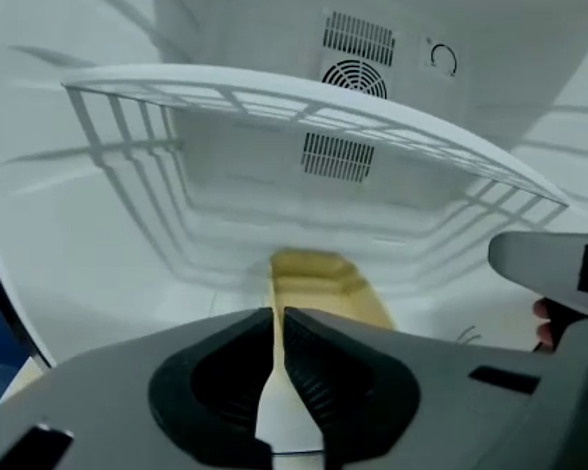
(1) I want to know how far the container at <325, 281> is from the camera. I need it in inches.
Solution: about 11.9 in
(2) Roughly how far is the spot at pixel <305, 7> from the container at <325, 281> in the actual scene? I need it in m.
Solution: about 0.352 m
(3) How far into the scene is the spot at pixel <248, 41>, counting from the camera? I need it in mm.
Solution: about 168 mm
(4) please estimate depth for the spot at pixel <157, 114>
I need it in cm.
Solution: about 12.7 cm
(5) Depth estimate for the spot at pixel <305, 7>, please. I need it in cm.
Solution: about 15.6 cm
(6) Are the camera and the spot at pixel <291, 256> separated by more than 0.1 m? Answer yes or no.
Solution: yes
